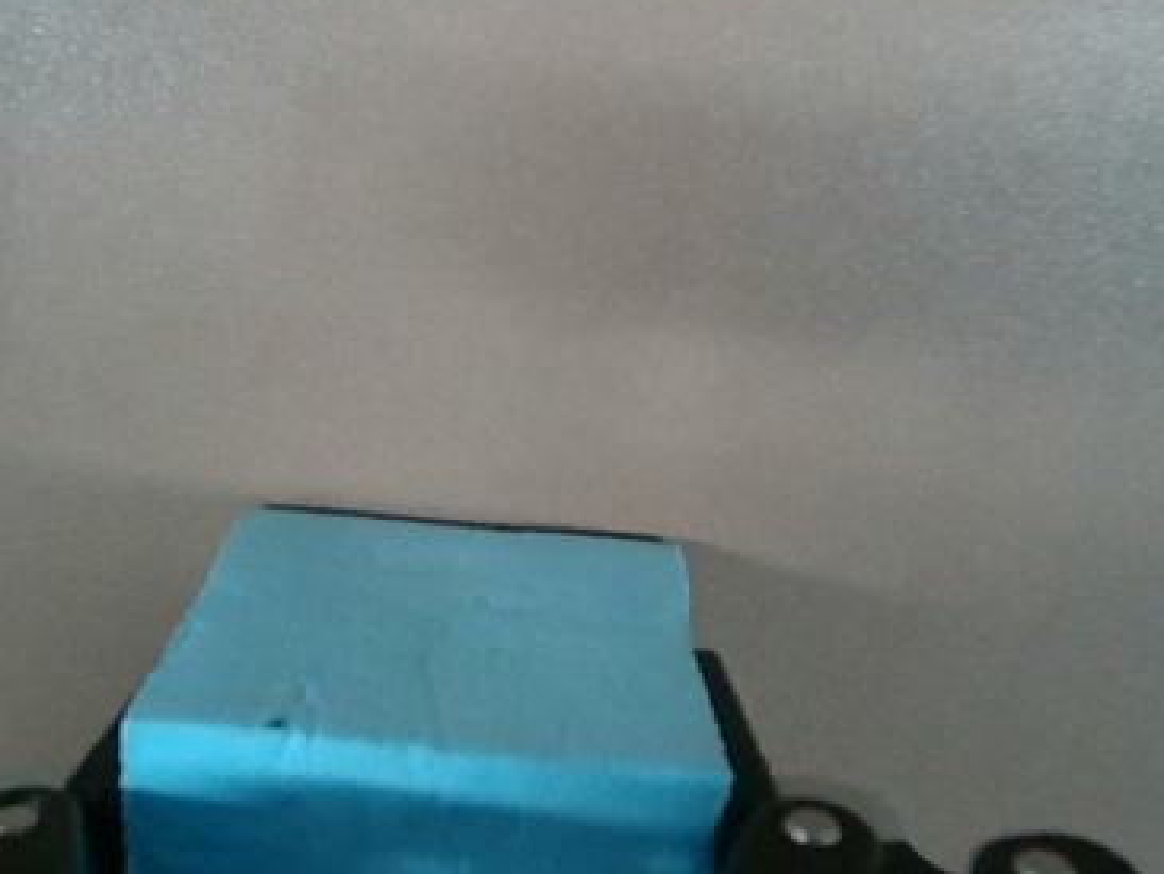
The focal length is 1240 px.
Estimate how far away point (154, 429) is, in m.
0.173
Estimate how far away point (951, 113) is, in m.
0.166
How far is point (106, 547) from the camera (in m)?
0.176
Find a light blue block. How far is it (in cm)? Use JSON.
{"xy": [428, 773], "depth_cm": 11.8}
